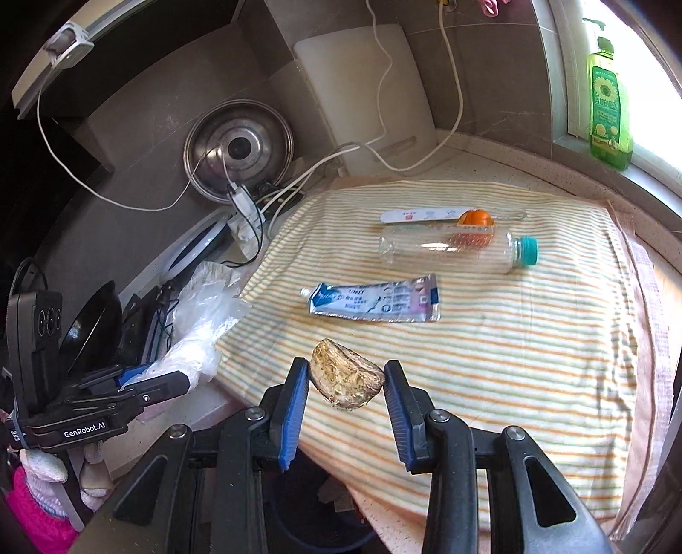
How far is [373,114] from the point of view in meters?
0.479

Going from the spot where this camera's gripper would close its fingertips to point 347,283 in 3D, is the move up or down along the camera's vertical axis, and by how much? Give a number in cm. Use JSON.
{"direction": "up", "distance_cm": 5.2}

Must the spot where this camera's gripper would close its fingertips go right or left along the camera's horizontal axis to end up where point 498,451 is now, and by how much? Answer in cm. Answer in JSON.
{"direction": "right", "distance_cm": 4.7}

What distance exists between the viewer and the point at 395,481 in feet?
0.560

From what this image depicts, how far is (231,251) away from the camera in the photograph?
21.41 inches

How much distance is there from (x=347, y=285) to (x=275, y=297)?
109mm

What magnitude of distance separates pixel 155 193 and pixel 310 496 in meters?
0.887

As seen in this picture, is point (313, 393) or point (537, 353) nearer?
point (537, 353)

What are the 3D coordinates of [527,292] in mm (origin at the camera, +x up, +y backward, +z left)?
(2, -233, -197)

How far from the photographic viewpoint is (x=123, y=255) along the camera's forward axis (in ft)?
1.901

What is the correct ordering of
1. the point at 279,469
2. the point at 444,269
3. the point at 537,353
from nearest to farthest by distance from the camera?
the point at 279,469, the point at 537,353, the point at 444,269

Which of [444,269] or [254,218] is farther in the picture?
[254,218]

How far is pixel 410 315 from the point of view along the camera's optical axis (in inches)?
11.03

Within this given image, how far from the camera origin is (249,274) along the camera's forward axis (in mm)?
446

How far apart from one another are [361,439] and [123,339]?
0.639 m

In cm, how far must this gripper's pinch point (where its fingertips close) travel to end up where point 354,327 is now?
16.8

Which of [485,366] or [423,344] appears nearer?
[485,366]

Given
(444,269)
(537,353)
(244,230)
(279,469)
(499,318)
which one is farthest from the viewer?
(244,230)

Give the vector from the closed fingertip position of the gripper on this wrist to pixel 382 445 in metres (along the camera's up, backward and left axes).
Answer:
(-0.090, -0.066, -0.032)

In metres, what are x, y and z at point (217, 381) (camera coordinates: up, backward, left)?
(-0.115, -0.308, 0.169)

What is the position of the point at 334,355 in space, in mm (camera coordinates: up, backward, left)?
(-26, -112, 4)

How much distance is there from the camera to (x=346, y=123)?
47.2 cm

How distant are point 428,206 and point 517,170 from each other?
0.261 metres

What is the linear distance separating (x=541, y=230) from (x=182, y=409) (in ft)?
1.897

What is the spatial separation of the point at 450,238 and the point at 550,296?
0.143 meters

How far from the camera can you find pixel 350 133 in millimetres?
488

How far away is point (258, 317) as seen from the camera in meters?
0.358
